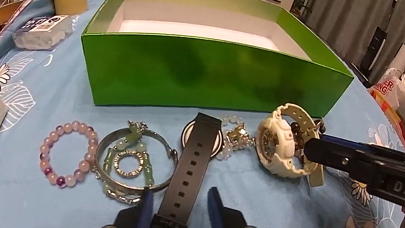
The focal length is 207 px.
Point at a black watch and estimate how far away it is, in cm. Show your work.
Position in the image: (190, 162)
Edges: (168, 185), (196, 196)
Size in pixels = √((196 - 168)² + (196 - 185)²) = 30 px
True size ≈ 1.8 cm
Depth = focal length × true size / size in pixels = 207 × 1.8 / 30 = 12.4 cm
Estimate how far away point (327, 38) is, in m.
1.821
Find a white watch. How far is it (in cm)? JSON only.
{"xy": [282, 142], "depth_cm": 13.9}
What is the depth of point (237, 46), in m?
0.139
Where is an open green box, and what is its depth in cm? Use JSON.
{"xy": [213, 75], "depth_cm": 16.3}
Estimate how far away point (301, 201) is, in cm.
15.1
